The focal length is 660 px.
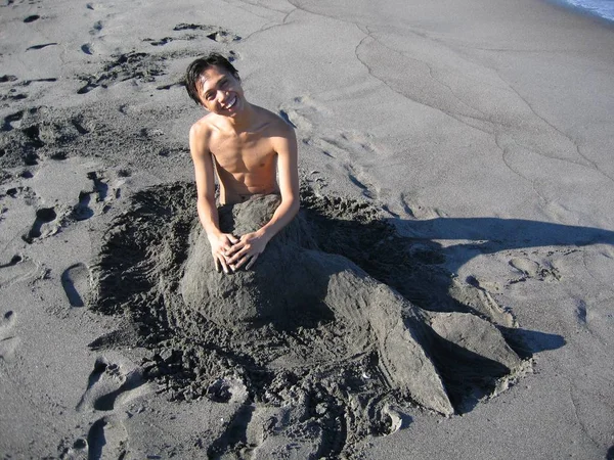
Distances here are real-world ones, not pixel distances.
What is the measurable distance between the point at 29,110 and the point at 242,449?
12.5 ft

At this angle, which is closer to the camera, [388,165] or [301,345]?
[301,345]

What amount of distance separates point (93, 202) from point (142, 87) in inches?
74.9

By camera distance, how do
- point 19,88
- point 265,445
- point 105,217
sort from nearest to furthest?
point 265,445 → point 105,217 → point 19,88

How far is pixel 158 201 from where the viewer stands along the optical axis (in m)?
4.30

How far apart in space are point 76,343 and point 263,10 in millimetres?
5270

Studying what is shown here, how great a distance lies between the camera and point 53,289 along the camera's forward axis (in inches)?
139

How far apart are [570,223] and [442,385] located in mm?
1857

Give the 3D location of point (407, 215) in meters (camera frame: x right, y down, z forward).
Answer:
(0.66, -0.10, 4.27)

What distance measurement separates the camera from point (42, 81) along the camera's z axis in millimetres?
5895

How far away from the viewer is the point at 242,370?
306 cm

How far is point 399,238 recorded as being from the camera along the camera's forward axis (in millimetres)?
4012

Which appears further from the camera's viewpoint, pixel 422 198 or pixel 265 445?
pixel 422 198

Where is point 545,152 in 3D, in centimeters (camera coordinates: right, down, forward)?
(180, -58, 496)

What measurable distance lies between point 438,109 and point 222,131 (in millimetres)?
2611

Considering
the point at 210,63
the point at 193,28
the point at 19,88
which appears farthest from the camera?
the point at 193,28

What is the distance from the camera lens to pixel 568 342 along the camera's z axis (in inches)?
129

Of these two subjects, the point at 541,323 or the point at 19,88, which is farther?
the point at 19,88

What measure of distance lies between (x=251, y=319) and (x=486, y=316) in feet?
4.05

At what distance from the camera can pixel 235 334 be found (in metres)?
3.29

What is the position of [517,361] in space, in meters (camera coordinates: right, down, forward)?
(0.99, 0.62, 3.09)

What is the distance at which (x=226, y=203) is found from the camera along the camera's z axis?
364 cm

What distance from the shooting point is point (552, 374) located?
3.07 metres
